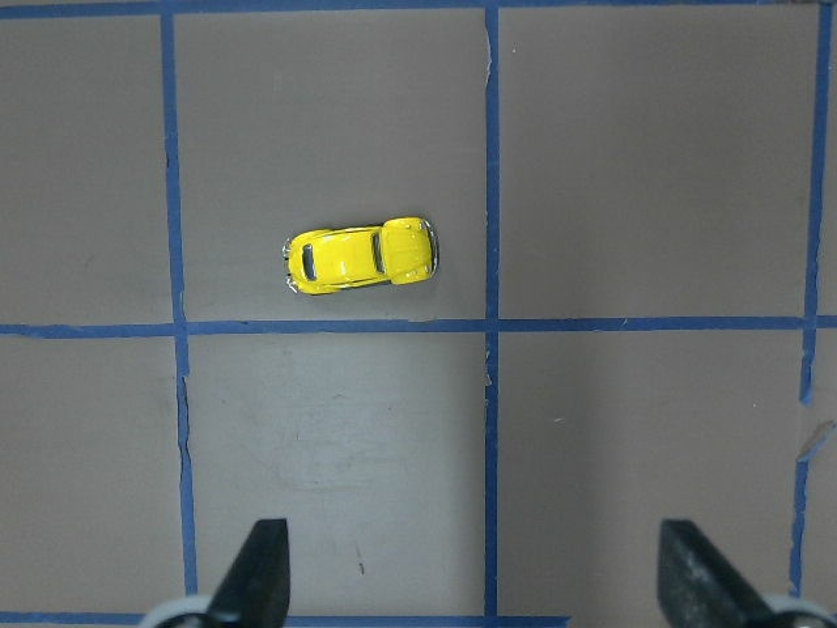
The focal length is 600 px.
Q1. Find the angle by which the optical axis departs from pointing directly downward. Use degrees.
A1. 6

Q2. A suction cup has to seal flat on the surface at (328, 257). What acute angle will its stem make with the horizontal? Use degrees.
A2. 82

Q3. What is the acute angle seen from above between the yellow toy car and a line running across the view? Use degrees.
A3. 8

